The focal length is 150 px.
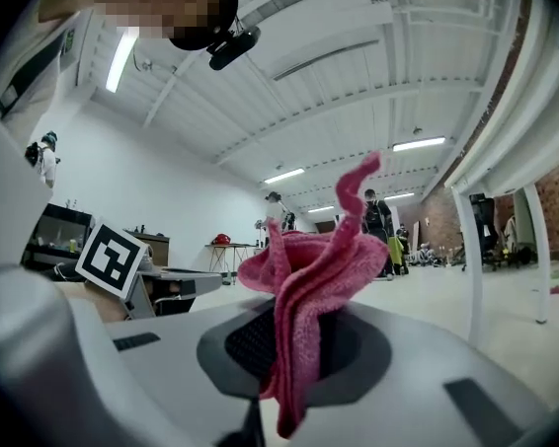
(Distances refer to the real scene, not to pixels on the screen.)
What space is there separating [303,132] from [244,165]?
5.892 ft

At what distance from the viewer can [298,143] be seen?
9.744 feet

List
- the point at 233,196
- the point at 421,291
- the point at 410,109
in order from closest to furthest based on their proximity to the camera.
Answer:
the point at 421,291
the point at 410,109
the point at 233,196

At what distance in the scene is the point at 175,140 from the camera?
273.3 cm

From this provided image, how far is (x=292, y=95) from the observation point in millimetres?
1906

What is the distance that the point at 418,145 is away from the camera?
1.988 meters

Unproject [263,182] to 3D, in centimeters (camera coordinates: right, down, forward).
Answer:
(-52.7, -130.8, 464.8)

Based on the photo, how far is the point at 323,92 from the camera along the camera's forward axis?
5.870ft

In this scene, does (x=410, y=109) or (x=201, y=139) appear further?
(x=201, y=139)

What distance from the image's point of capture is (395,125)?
6.842ft

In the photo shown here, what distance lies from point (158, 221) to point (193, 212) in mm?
737

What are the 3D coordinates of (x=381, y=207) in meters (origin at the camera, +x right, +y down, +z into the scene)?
(1.674, -0.260, 2.125)

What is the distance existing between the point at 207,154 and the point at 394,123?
13.601 ft

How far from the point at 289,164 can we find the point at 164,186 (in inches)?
114.19

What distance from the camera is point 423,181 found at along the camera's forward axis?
3645mm

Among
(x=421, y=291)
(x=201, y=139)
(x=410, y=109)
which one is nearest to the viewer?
(x=421, y=291)

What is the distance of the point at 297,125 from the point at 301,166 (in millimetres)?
1483

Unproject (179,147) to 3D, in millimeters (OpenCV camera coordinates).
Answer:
(-2240, -1648, 2814)

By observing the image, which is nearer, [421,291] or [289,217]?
[421,291]

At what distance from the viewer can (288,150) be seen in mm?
3206

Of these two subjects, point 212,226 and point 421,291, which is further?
point 212,226

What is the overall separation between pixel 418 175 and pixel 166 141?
680.2cm

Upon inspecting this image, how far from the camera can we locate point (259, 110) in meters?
2.209
